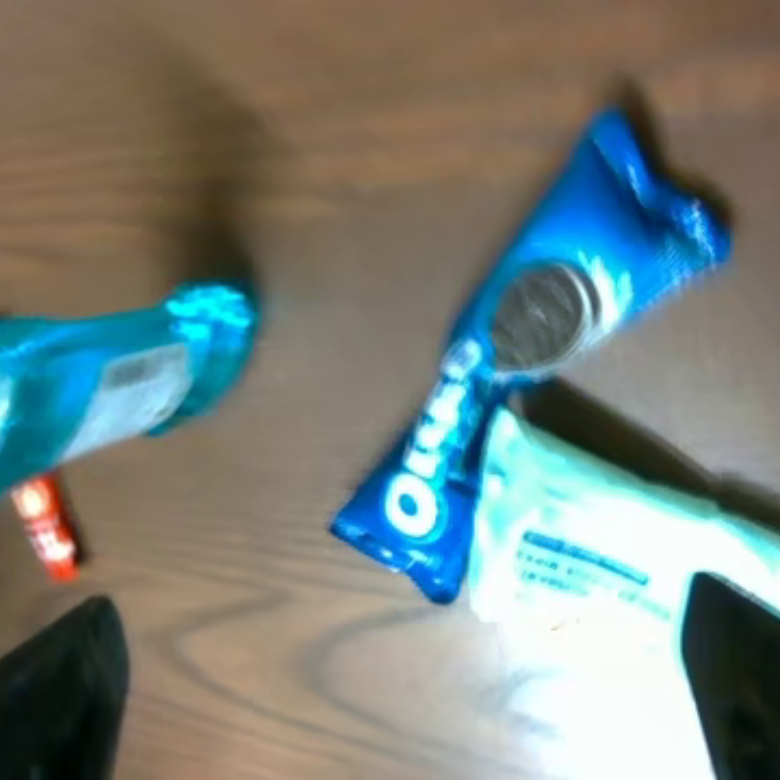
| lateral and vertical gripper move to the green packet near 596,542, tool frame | 0.074 m to the right; 0.083 m down |
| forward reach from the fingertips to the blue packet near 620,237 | 0.154 m |
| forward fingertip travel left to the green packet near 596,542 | 0.133 m |
